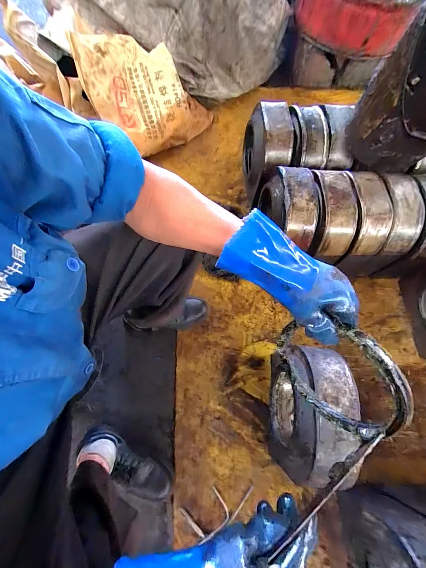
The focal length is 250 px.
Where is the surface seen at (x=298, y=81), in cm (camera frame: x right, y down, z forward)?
(43.2, -102.6, 124.7)

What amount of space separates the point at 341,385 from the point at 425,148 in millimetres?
649

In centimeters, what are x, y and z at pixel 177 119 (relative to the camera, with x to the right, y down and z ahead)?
(-13.3, -62.0, 92.9)

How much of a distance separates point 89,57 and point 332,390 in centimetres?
111.4

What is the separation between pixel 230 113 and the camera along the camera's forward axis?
1132 mm

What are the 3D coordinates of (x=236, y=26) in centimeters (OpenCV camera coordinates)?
(8.1, -88.7, 84.7)

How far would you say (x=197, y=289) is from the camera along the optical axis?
875 millimetres

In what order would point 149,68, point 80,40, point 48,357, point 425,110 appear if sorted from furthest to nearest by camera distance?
point 149,68, point 80,40, point 425,110, point 48,357

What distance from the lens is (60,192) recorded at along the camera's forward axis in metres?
0.255

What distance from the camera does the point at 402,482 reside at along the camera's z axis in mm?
698

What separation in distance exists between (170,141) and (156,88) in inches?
6.51

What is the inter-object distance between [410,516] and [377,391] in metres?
0.313

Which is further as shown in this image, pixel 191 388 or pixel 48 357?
pixel 191 388

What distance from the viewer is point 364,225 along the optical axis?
27.11 inches

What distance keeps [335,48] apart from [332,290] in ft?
4.156

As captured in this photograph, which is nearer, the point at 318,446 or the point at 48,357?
the point at 48,357

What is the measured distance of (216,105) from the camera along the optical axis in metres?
1.094

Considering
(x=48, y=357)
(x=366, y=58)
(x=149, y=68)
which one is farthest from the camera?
(x=366, y=58)

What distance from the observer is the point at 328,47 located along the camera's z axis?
3.374 ft

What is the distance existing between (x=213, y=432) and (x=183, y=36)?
1.316 m

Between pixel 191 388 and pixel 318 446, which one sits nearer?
pixel 318 446

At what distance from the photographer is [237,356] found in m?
0.804

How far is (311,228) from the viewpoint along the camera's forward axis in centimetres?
70.4
